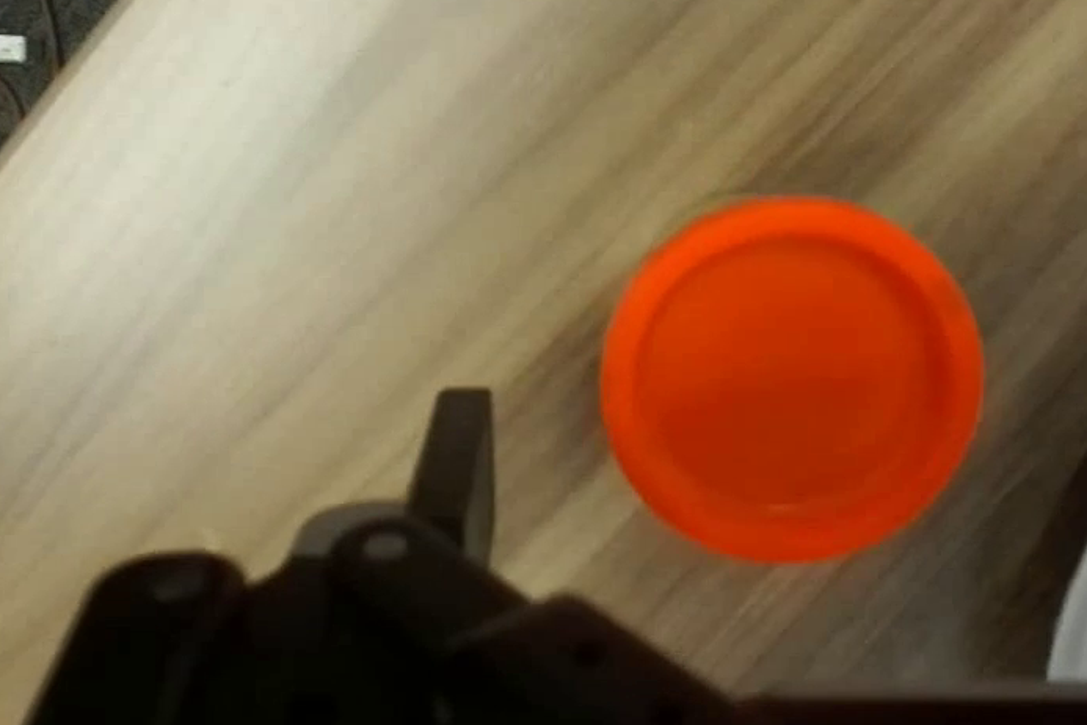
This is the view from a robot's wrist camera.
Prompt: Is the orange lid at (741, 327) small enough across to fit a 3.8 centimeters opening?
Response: No

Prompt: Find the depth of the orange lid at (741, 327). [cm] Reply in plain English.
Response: It's roughly 15.6 centimeters from the lens.

